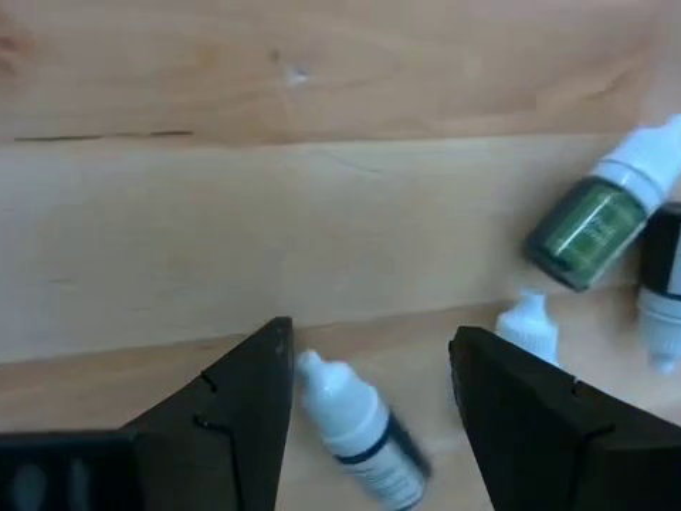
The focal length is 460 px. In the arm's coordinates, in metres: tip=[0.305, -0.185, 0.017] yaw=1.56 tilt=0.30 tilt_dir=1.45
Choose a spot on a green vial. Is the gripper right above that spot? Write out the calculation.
Green vial: pixel (600, 209)
Going straight down, the gripper lands at: (366, 324)
Offset right in the image ≈ 0.052 m
Offset up in the image ≈ 0.030 m
Image right, in the arm's axes = (cos(yaw), sin(yaw)) = (cos(1.56), sin(1.56)) = (0.011, 1.000)
Image up, in the arm's axes = (-sin(yaw), cos(yaw)) = (-1.000, 0.011)
Move = offset right × image right + offset up × image up = 0.052 × (0.011, 1.000) + 0.030 × (-1.000, 0.011) = (-0.029, 0.052) m
Goal = tip + move = (0.305, -0.185) + (-0.029, 0.052) = (0.276, -0.133) m
Length of the move = √((-0.029)² + 0.052²) = 0.060 m
Lined up (within 0.02 m)? 0.060 ≥ 0.02, so no
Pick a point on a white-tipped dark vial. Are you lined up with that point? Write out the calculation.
White-tipped dark vial: pixel (358, 427)
Going straight down, the gripper lands at: (366, 324)
Offset right in the image ≈ -0.007 m
Offset up in the image ≈ -0.019 m
Image right, in the arm's axes = (cos(yaw), sin(yaw)) = (cos(1.56), sin(1.56)) = (0.011, 1.000)
Image up, in the arm's axes = (-sin(yaw), cos(yaw)) = (-1.000, 0.011)
Move = offset right × image right + offset up × image up = -0.007 × (0.011, 1.000) + (-0.019) × (-1.000, 0.011) = (0.019, -0.007) m
Goal = tip + move = (0.305, -0.185) + (0.019, -0.007) = (0.324, -0.192) m
Length of the move = √(0.019² + (-0.007)²) = 0.02025 m
Lined up (within 0.02 m)? 0.02025 ≥ 0.02, so no
